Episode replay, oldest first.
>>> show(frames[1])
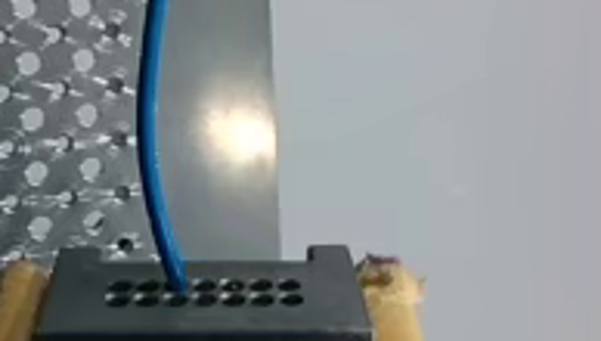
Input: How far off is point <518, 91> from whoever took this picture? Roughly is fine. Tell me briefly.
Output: Around 118 centimetres.
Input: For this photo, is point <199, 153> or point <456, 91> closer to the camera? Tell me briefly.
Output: Closer: point <199, 153>
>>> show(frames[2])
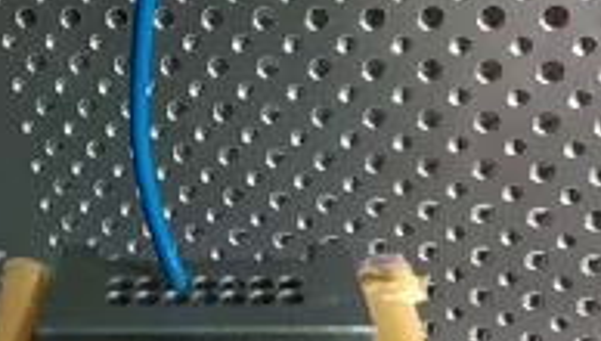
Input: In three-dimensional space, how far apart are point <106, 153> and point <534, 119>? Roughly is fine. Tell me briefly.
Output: My estimate is 17 centimetres.
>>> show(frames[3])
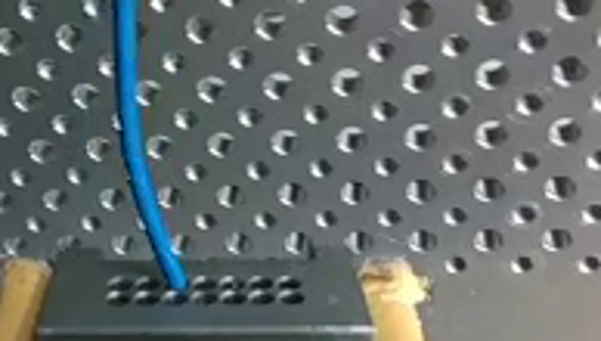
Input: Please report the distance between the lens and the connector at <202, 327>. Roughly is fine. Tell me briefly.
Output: It's 10 centimetres away.
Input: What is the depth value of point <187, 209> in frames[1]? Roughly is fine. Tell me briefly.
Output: Maybe 35 centimetres.
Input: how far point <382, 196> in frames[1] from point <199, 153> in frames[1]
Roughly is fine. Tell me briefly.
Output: Estimated: 78 centimetres.
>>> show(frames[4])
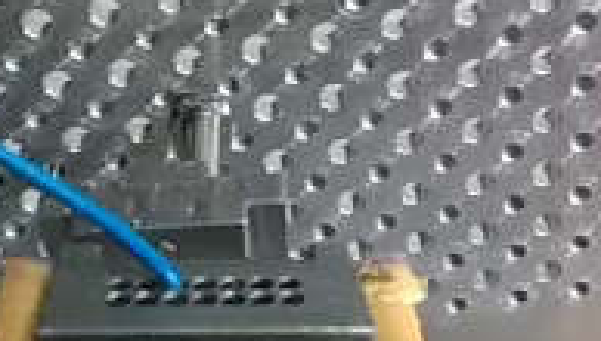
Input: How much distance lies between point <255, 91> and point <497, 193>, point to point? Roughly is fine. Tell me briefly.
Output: Roughly 9 centimetres.
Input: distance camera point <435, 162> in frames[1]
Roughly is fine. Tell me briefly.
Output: It's 114 centimetres away.
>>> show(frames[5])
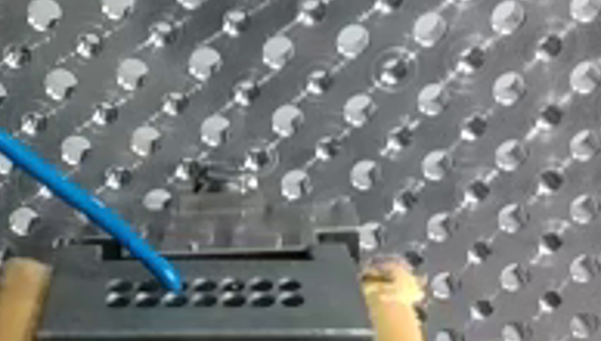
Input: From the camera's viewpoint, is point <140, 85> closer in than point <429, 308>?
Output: yep
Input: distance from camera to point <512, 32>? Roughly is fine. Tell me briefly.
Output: Point <512, 32> sits about 25 centimetres away.
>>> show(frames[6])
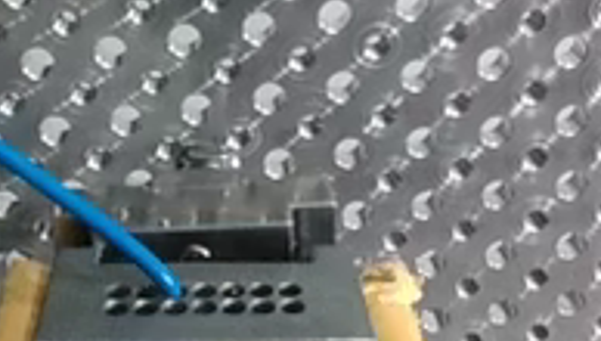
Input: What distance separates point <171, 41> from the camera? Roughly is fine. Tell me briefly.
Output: Close to 24 centimetres.
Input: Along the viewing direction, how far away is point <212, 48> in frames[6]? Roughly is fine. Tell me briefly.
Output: The camera is 24 centimetres from point <212, 48> in frames[6].
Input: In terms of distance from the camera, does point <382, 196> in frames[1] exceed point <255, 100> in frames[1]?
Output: yep
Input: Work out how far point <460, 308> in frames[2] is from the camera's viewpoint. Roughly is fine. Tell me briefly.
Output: 40 centimetres.
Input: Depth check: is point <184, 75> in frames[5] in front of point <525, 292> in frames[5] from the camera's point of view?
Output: yep
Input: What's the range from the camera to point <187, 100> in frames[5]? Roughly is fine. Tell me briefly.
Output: The camera is 25 centimetres from point <187, 100> in frames[5].
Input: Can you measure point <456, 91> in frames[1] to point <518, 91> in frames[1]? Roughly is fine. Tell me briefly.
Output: 8 centimetres
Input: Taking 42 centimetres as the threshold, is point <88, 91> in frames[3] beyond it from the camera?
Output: nope
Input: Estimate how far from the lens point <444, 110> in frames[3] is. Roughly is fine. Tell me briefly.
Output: The camera is 28 centimetres from point <444, 110> in frames[3].
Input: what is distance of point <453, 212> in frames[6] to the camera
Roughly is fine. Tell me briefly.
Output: About 27 centimetres.
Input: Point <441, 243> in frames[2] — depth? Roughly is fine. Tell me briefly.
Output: I'd say 38 centimetres.
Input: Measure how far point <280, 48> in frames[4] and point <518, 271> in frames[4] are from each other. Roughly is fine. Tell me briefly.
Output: Estimated: 12 centimetres.
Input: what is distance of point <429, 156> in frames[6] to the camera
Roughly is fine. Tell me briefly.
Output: Maybe 27 centimetres.
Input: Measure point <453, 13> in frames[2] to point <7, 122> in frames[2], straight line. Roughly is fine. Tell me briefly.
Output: ~19 centimetres
